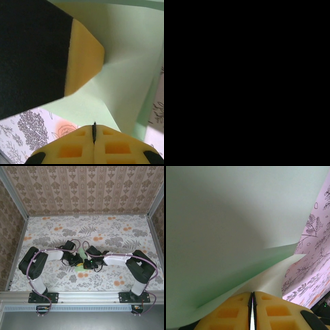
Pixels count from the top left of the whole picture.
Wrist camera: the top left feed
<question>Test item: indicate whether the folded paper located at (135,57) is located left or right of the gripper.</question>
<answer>right</answer>
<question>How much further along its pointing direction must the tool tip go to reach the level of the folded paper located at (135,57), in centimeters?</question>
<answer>2.0</answer>
